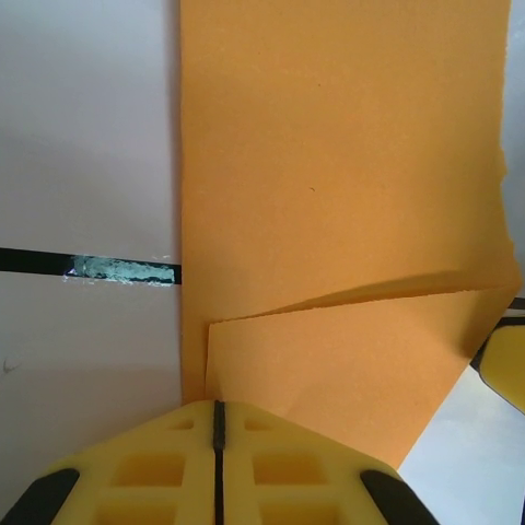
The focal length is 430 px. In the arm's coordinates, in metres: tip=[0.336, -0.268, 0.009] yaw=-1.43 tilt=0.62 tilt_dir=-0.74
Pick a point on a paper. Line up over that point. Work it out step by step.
Paper: pixel (342, 164)
Going straight down, the gripper lands at: (219, 422)
Offset right in the picture ≈ 0.033 m
Offset up in the picture ≈ 0.057 m
Picture right, in the arm's axes = (cos(yaw), sin(yaw)) = (cos(-1.43), sin(-1.43)) = (0.140, -0.990)
Picture up, in the arm's axes = (-sin(yaw), cos(yaw)) = (0.990, 0.140)
Move = offset right × picture right + offset up × picture up = 0.033 × (0.140, -0.990) + 0.057 × (0.990, 0.140) = (0.061, -0.025) m
Goal = tip + move = (0.336, -0.268) + (0.061, -0.025) = (0.397, -0.293) m
Distance to move = √(0.061² + (-0.025)²) = 0.066 m
Already lined up (within 0.02 m)? 0.066 ≥ 0.02, so no
